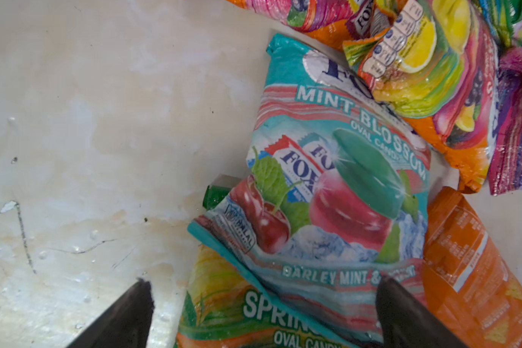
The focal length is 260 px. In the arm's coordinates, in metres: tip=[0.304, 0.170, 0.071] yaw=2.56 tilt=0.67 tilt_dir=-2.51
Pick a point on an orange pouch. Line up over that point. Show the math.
Orange pouch: at (479, 301)
Going straight down, the gripper lands at: (257, 283)
Gap right in the picture ≈ 0.161 m
Gap up in the picture ≈ -0.030 m
Picture right, in the arm's axes = (cos(yaw), sin(yaw)) = (cos(2.56), sin(2.56)) = (-0.836, 0.549)
Picture up, in the arm's axes = (-sin(yaw), cos(yaw)) = (-0.549, -0.836)
Move = gap right × picture right + gap up × picture up = 0.161 × (-0.836, 0.549) + (-0.030) × (-0.549, -0.836) = (-0.118, 0.113) m
Goal = tip + move = (0.304, 0.170) + (-0.118, 0.113) = (0.186, 0.283) m
Length of the move = √((-0.118)² + 0.113²) = 0.163 m
Lined up before moving (within 0.02 m)? 0.163 ≥ 0.02, so no
